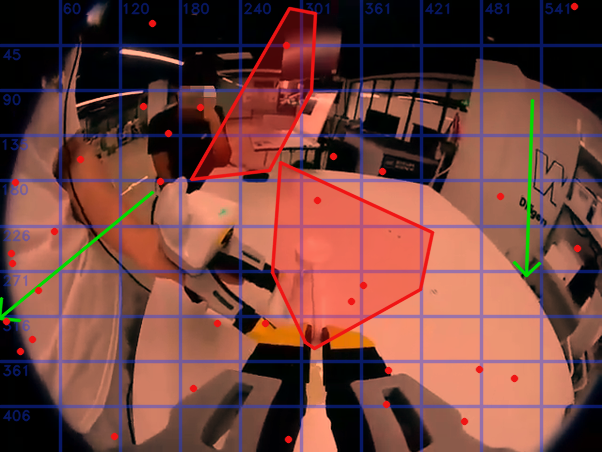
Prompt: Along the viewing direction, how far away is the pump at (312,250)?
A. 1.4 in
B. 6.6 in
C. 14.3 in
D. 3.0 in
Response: B

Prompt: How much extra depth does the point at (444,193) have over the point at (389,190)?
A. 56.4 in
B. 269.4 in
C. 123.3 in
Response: A

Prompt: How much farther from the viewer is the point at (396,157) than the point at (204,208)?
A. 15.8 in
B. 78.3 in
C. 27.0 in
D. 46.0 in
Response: B

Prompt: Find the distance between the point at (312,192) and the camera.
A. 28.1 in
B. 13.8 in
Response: A

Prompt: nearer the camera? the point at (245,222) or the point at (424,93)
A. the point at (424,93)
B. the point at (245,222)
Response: B

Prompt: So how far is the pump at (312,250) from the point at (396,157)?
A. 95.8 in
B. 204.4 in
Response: A

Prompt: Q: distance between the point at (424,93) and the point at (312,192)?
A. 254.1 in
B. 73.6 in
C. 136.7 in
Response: C

